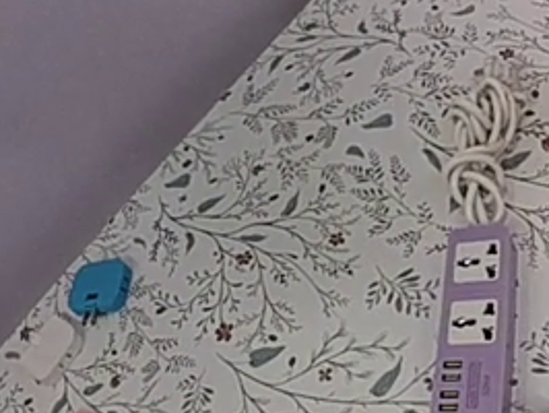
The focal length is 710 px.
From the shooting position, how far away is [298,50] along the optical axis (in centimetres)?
80.1

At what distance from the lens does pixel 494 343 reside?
454mm

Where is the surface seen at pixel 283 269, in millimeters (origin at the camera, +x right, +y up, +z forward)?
(8, -55, 619)

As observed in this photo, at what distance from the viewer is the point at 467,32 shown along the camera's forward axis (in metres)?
0.694

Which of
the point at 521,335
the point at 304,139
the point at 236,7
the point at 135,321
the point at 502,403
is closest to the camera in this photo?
the point at 502,403

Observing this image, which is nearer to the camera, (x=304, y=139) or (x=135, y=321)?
(x=135, y=321)

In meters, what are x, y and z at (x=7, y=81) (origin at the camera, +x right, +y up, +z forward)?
(-0.281, 0.126, 0.694)

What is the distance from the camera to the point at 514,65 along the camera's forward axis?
63.5 cm

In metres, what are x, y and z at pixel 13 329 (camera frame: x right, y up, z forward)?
(-0.311, -0.151, 0.799)

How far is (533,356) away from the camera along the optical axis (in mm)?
467

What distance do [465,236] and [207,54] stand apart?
453mm

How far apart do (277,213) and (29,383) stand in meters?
0.305

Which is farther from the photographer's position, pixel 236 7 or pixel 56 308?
pixel 236 7

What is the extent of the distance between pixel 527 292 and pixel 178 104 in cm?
49.8

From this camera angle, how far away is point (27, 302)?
0.798 metres

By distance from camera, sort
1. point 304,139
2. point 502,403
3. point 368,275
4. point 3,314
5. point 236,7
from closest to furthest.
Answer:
point 502,403, point 368,275, point 304,139, point 3,314, point 236,7

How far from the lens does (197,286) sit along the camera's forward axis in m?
0.652

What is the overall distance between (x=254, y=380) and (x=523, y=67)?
0.376 m

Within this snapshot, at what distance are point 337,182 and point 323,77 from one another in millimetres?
155

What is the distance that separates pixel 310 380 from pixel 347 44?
39.5cm

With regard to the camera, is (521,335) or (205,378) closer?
(521,335)

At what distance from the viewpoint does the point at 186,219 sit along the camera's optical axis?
714 millimetres

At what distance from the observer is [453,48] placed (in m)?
0.688
